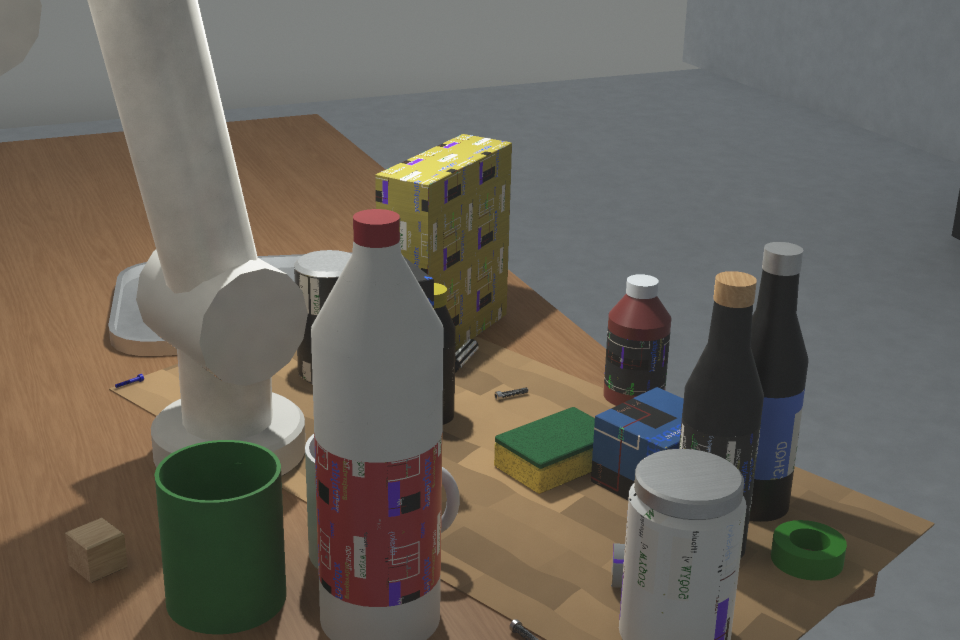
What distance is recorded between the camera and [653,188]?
15.802 ft

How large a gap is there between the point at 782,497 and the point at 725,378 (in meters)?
0.169

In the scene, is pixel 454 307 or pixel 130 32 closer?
pixel 130 32

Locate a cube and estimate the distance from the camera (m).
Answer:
(96, 550), 1.011 m

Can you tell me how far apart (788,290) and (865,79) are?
15.801 ft

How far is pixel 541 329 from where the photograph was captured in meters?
1.469

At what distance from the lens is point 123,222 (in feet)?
5.755

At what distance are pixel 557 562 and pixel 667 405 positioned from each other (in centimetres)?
18.8

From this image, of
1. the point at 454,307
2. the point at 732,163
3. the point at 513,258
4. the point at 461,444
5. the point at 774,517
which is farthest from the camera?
the point at 732,163

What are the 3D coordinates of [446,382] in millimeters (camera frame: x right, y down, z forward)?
(-31, 58, 1243)

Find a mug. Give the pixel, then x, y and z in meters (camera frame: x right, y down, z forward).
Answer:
[221,537], at (-0.180, 0.151, 0.933)

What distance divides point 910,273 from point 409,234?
3.116 metres

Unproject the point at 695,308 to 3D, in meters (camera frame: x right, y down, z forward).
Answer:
(0.613, -0.033, 3.816)

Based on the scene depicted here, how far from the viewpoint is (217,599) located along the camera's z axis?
0.953m

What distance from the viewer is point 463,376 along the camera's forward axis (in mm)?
1354

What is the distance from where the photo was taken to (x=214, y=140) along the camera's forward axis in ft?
3.419

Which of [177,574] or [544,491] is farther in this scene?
[544,491]

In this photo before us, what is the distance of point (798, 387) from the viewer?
107.3cm

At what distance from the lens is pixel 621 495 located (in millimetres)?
1145
